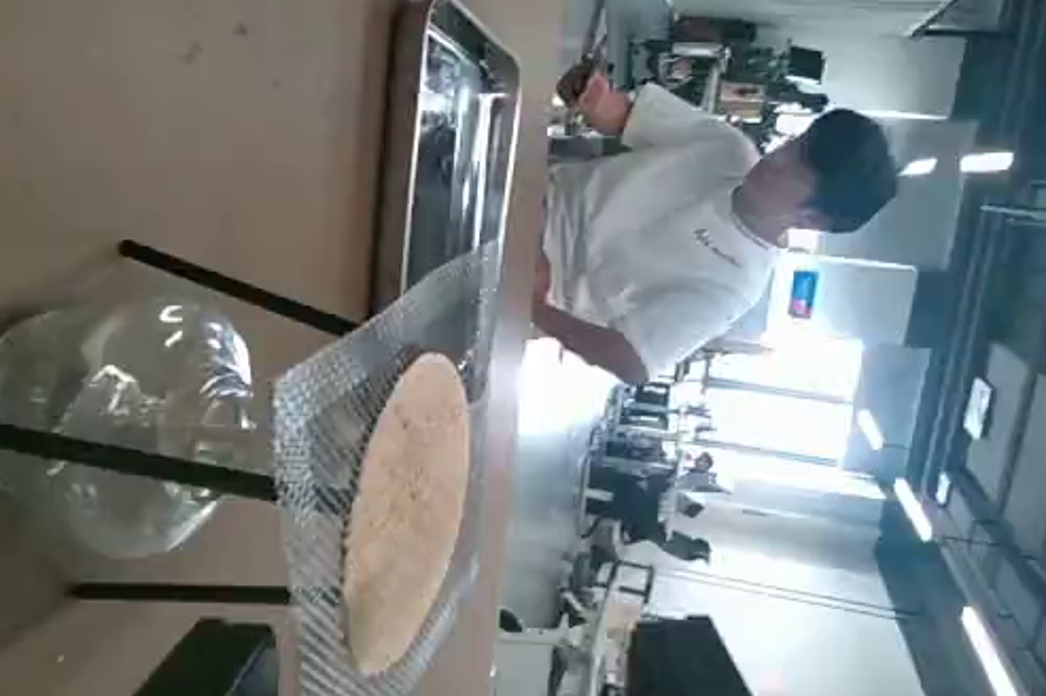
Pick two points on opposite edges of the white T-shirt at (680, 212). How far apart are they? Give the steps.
True size ≈ 46.3 cm
Edges: (571, 311), (753, 147)
Apparent size = √((753 − 571)² + (311 − 147)²) = 245 px
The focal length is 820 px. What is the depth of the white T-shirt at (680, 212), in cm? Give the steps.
Distance = focal length × true size ÷ apparent size = 820 × 46.3 ÷ 245 = 155.0 cm
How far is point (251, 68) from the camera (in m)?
0.330
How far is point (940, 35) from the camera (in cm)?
562.7
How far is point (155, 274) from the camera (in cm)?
29.1
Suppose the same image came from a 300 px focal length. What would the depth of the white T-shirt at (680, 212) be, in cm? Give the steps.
Distance = focal length × true size ÷ apparent size = 300 × 46.3 ÷ 245 = 56.7 cm
